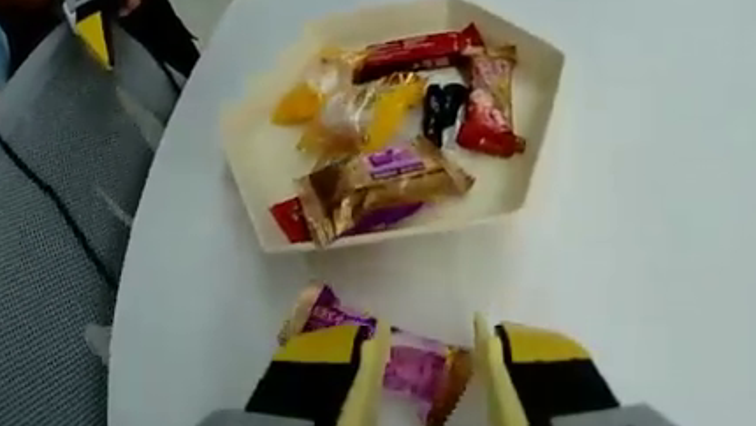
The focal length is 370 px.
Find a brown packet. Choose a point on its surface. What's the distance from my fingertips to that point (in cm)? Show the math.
Where the fingertips would meet: at (464, 315), depth ≈ 12.8 cm
Brown packet: at (364, 192), depth ≈ 16.0 cm
Forward = object depth - fingertip depth = 16.0 - 12.8 = 3.2 cm
Right of the fingertips ≈ -4.2 cm
Down from the fingertips ≈ -4.3 cm
Distance = sqrt(forward^2 + right^2 + down^2) = sqrt(3.2^2 + (-4.2)^2 + (-4.3)^2) = 6.8 cm
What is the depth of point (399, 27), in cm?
27.9
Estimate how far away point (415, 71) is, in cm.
25.2
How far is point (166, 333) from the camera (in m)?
0.159
